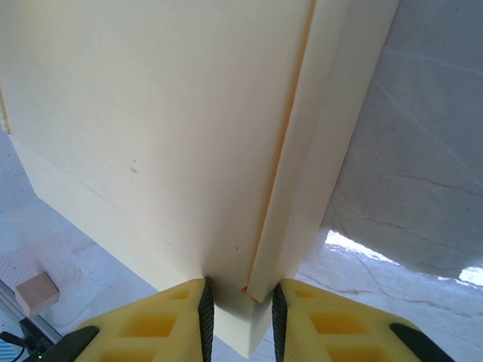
From the wrist cam's point of view, where is the block @ x=38, y=293 relative to the gripper's aim, horizontally and vertically? Answer: 8.5 inches left and 6.8 inches down in the gripper frame.
Estimate the camera's range to the block @ x=38, y=293. Answer: The block @ x=38, y=293 sits about 12.4 inches away.
